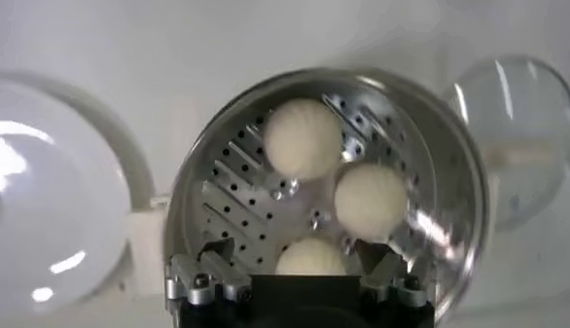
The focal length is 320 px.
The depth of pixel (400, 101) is 11.5 inches.
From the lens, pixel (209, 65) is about 17.1 inches away.
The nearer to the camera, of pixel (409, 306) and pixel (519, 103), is pixel (409, 306).
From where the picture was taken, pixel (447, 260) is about 13.4 inches away.
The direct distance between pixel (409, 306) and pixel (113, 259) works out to 17.1 inches.
